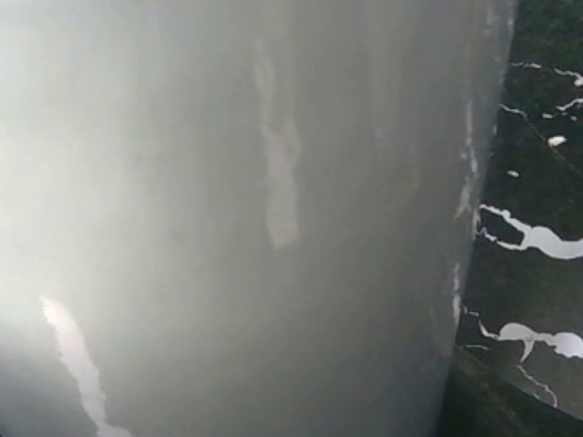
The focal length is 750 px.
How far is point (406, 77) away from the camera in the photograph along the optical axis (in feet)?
0.196

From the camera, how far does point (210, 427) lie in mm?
77

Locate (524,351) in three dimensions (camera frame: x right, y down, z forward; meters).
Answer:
(0.074, 0.043, 0.241)

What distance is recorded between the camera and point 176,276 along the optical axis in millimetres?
64

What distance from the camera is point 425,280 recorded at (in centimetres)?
7.8

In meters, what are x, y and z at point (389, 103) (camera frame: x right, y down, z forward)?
(0.008, -0.009, 0.060)

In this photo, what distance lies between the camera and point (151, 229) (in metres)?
0.060

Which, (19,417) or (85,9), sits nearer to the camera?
(85,9)

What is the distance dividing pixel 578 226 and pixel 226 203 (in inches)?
7.18

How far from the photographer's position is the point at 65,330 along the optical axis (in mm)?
68

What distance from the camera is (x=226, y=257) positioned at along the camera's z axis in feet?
0.208

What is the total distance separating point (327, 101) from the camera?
5.7cm

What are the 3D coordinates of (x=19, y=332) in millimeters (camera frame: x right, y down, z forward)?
(-26, 11, 70)

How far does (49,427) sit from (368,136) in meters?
0.050

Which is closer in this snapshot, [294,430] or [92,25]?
[92,25]

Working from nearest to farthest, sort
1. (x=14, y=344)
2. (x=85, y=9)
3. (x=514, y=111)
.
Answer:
(x=85, y=9), (x=14, y=344), (x=514, y=111)

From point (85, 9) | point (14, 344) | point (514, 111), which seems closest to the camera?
point (85, 9)

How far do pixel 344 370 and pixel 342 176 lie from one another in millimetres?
25

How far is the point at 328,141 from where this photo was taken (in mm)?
59

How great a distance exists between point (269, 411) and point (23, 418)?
29mm

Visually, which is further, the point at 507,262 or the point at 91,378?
the point at 507,262
